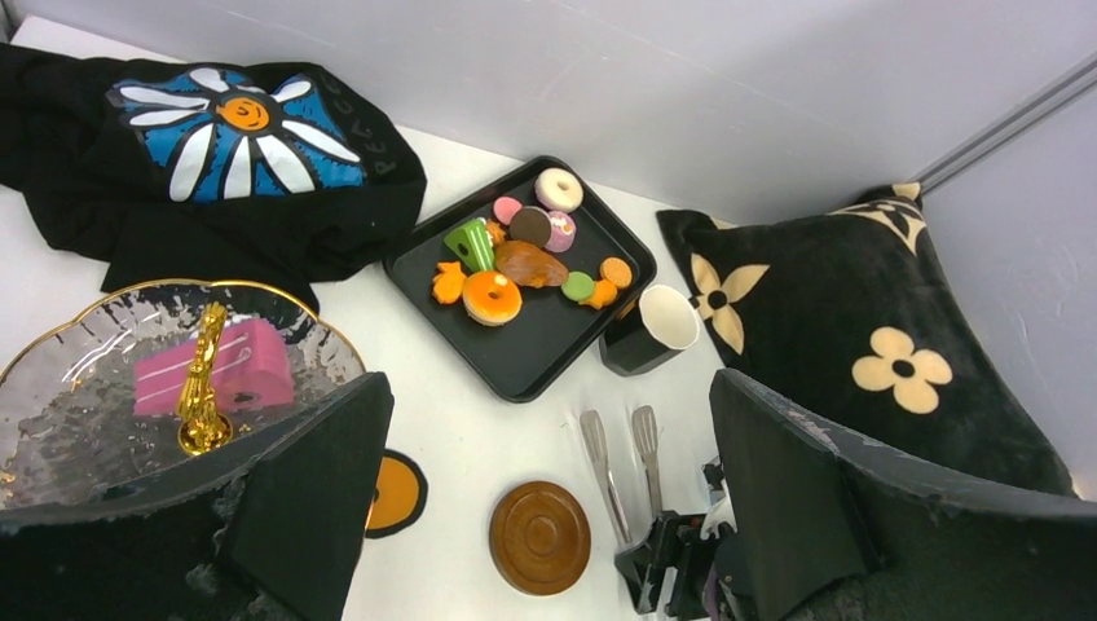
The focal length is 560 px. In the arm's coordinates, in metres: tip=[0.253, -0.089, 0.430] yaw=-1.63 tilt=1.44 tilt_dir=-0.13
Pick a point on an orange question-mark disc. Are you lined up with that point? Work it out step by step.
Orange question-mark disc: at (397, 505)
Where the gripper would land, going straight down: (335, 568)
Error right in the image ≈ 0.046 m
Error up in the image ≈ 0.056 m
Image right, in the arm's axes = (cos(yaw), sin(yaw)) = (cos(-1.63), sin(-1.63)) = (-0.059, -0.998)
Image up, in the arm's axes = (-sin(yaw), cos(yaw)) = (0.998, -0.059)
Move = error right * image right + error up * image up = 0.046 * (-0.059, -0.998) + 0.056 * (0.998, -0.059) = (0.053, -0.049) m
Goal = tip + move = (0.253, -0.089) + (0.053, -0.049) = (0.306, -0.138) m
Distance to move = sqrt(0.053^2 + (-0.049)^2) = 0.072 m
Lined up (within 0.02 m)? 0.072 >= 0.02, so no
